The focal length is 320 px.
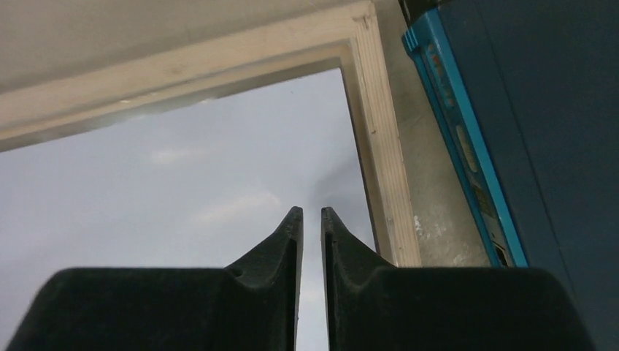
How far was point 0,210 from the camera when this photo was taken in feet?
0.634

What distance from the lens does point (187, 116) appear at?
18.1cm

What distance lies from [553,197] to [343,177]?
0.102 meters

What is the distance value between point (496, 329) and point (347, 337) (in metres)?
0.036

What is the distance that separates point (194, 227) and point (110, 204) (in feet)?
0.173

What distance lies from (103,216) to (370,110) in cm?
17.1

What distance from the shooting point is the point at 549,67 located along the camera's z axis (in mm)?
133

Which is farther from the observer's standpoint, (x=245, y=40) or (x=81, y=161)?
(x=81, y=161)

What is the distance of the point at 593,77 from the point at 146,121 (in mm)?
222

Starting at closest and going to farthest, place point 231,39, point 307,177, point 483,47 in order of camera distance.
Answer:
point 483,47 < point 231,39 < point 307,177

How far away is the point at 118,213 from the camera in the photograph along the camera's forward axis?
193 millimetres

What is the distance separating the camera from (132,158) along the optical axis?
0.186 m

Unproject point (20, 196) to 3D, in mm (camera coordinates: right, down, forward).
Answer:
(-180, 9, 191)

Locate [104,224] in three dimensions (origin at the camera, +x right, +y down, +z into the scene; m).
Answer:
(-0.130, 0.027, 0.194)

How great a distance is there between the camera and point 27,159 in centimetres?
18.7

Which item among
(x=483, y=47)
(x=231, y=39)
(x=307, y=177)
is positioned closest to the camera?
(x=483, y=47)

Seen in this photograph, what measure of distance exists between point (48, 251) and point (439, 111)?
251 mm

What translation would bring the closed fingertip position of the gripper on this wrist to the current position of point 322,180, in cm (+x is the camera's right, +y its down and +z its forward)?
(0.6, -1.5, 3.7)

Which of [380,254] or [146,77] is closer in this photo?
[146,77]

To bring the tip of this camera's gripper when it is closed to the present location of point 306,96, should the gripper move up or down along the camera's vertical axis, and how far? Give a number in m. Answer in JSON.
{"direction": "up", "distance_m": 0.063}

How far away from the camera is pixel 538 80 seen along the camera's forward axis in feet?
0.439

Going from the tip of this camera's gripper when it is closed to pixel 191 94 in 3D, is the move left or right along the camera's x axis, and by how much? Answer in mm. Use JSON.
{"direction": "left", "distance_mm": 69}

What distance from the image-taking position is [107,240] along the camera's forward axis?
0.643 ft

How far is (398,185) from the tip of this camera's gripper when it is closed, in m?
0.050

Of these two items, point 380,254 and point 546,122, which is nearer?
point 546,122

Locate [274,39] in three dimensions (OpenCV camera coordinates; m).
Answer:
(-0.021, -0.072, 0.162)

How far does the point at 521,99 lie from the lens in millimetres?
135
